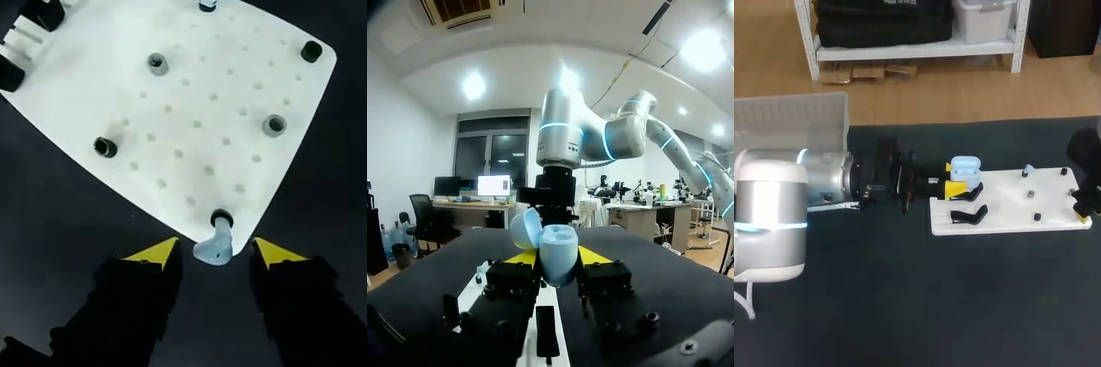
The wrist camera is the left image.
Give the depth of the board at pixel (220, 74) relative to the camera. Answer in mm. Answer in JSON. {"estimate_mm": 135}
Give the depth of the point at (294, 116) relative to the camera. Answer in mm. Answer in JSON. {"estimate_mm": 129}
Give the depth of the point at (216, 189) relative to the camera. Answer in mm. Answer in JSON. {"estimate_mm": 136}
